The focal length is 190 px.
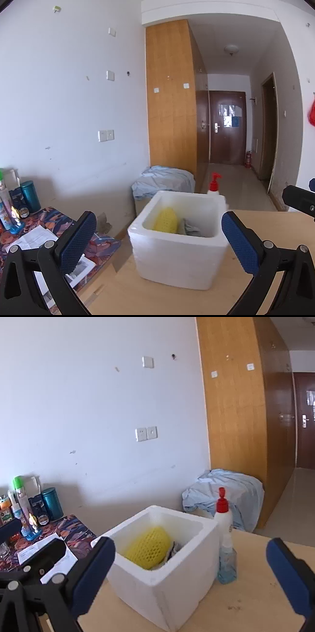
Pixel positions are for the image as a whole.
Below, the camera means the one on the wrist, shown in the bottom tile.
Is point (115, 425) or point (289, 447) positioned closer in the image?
point (115, 425)

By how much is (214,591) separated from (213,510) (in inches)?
40.34

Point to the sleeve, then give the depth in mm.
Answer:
(148, 546), 368 mm

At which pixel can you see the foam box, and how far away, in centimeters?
(166, 580), 21.6 centimeters

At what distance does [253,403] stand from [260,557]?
1.352 meters

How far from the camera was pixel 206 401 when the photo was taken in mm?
1656

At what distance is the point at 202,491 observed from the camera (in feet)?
4.842

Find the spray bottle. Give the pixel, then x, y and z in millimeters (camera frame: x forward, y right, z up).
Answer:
(225,540), at (330, 129, -129)

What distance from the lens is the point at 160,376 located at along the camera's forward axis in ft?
4.148

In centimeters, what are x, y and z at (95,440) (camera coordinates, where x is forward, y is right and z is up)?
(102.1, -35.7, 19.6)

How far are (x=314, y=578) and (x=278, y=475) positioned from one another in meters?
2.190

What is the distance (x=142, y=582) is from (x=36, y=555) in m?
0.147

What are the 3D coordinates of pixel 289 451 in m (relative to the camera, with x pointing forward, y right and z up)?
(2.311, 1.966, 0.390)

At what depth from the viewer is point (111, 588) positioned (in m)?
0.384

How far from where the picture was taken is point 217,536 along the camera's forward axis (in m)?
0.315

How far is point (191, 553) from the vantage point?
9.99 inches

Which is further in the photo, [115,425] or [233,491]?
[233,491]

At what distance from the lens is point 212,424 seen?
168.3 centimetres

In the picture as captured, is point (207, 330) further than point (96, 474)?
Yes

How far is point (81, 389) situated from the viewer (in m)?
0.908
